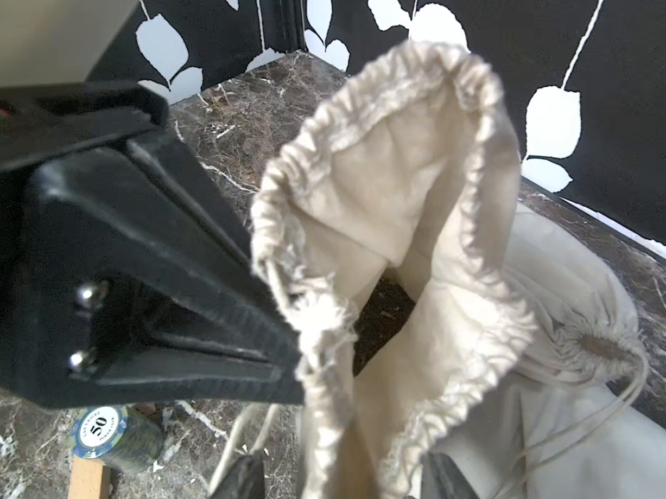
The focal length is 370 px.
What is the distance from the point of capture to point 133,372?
0.324 feet

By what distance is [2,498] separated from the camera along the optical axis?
29.3 cm

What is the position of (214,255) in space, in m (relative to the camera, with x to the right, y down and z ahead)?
(-0.029, 0.001, 0.090)

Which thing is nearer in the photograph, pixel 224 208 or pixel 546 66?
pixel 224 208

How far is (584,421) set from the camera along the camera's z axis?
0.220 meters

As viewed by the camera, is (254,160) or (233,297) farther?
(254,160)

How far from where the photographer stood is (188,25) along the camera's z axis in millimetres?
649

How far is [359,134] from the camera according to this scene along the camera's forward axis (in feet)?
0.284

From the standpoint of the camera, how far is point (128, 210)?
3.06 inches

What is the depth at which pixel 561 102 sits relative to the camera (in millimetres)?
457

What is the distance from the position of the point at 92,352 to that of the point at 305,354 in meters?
0.053

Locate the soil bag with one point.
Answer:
(414, 196)

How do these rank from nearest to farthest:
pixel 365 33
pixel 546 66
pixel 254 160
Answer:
1. pixel 546 66
2. pixel 254 160
3. pixel 365 33

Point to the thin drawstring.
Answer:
[230, 448]

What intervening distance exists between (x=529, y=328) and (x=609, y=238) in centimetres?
43.8

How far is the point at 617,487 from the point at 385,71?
0.857ft

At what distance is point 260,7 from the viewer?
715mm

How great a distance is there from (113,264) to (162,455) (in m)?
0.300

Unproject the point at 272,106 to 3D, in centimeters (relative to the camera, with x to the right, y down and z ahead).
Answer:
(-10.4, -23.0, 63.6)
